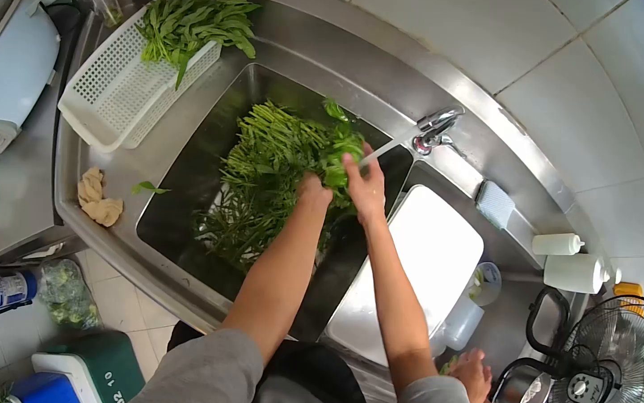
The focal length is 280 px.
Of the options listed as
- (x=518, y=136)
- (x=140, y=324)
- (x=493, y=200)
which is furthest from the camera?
(x=140, y=324)

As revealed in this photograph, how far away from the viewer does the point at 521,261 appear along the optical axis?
74.7 centimetres

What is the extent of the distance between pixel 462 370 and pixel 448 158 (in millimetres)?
447

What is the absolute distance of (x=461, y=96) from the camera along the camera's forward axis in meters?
0.43

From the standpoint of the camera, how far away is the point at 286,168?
2.272 feet

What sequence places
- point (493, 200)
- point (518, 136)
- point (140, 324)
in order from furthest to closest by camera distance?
point (140, 324) > point (493, 200) > point (518, 136)

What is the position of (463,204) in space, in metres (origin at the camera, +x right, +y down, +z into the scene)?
(0.395, -0.001, 0.695)

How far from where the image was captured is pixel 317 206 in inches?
17.13

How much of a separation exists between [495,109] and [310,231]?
408 mm

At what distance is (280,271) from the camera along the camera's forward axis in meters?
0.30

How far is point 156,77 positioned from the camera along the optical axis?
0.49 m

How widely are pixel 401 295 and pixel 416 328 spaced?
0.175 ft

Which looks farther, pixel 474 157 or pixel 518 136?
pixel 474 157

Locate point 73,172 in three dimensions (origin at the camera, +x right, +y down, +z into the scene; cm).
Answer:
(-53.2, -8.2, 41.2)

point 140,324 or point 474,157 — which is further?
point 140,324

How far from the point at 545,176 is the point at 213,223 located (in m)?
0.90

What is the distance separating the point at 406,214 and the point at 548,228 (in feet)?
1.40

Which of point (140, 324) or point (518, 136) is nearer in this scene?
point (518, 136)

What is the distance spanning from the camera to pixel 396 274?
37.2cm

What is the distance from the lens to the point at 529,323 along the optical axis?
52.0cm

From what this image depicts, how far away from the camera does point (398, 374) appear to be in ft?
1.02

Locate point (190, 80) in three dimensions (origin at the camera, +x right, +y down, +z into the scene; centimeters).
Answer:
(-25.8, -25.5, 47.4)

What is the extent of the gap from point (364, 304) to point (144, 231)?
737 mm
